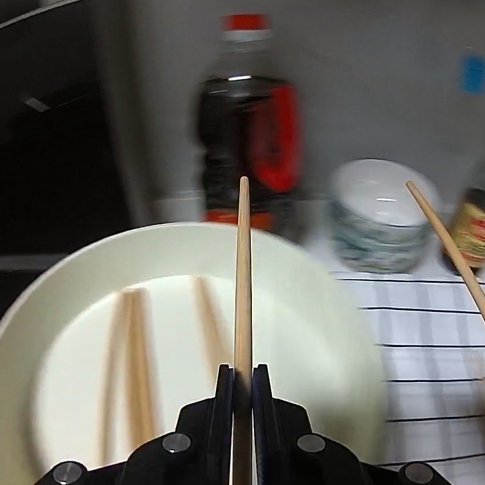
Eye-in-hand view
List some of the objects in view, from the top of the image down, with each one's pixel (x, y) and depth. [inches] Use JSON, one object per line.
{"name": "soy sauce bottle", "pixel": [247, 120], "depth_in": 10.4}
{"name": "white ceramic bowl", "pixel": [378, 225], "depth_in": 11.9}

